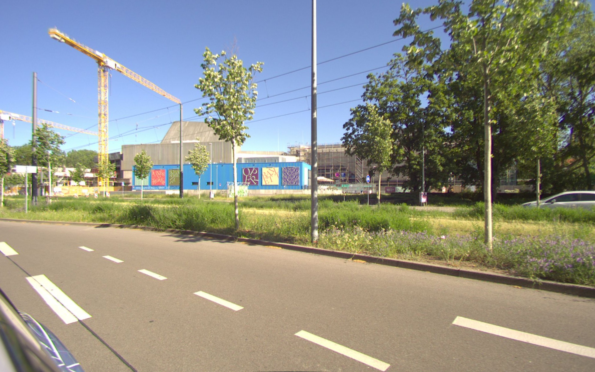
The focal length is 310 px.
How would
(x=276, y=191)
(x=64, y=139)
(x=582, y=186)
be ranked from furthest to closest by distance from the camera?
(x=276, y=191) > (x=582, y=186) > (x=64, y=139)

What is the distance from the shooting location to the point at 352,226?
8284 mm

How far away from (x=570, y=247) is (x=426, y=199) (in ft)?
81.1

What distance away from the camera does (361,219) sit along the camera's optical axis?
822 centimetres

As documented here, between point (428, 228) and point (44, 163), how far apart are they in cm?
2388

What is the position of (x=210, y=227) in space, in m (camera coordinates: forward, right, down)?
(10.86, -2.91, 1.44)

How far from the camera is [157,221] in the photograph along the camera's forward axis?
1309 cm

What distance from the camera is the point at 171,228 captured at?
10992mm

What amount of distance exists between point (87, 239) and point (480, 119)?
3436cm

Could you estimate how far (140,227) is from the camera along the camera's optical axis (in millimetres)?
11962

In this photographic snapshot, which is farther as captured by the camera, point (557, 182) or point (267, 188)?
point (267, 188)

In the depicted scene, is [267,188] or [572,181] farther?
[267,188]

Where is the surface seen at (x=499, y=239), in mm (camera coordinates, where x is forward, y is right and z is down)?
(5294, 3538, 904)

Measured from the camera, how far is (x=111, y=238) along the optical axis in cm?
1019

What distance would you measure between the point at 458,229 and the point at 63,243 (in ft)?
37.2

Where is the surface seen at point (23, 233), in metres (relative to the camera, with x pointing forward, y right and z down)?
(11.70, -10.20, 1.79)

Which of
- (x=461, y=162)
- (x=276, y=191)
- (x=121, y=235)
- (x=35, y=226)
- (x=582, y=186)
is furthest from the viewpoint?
(x=276, y=191)

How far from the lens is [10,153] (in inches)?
1094

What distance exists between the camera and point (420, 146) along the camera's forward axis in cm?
2812

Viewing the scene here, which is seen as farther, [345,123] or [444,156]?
[345,123]

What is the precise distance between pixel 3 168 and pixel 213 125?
92.4ft

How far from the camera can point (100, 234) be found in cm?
1117

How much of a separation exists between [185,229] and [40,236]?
5175mm
